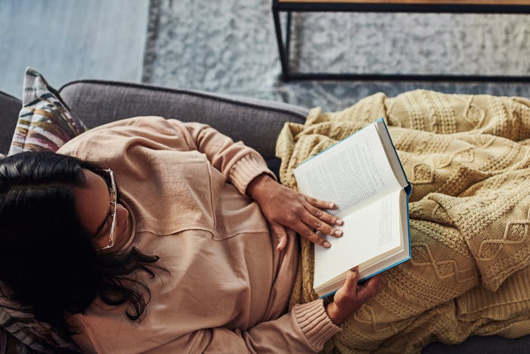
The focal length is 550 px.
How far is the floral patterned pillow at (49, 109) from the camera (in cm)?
123.3
